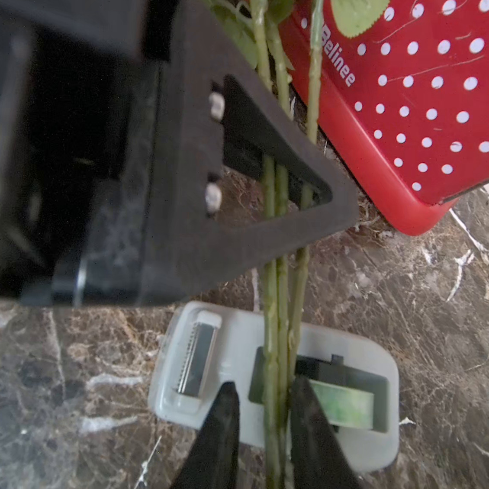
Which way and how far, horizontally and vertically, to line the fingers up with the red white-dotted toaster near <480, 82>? 11.6 cm right, then 8.3 cm up
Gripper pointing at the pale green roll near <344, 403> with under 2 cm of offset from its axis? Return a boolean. false
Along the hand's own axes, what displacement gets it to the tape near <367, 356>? 5.1 cm right, then 3.0 cm down, then 4.1 cm forward
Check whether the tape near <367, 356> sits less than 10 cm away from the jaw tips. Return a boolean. true
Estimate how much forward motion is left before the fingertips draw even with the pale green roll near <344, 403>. 1.5 cm
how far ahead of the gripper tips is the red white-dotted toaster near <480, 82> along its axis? 11.2 cm
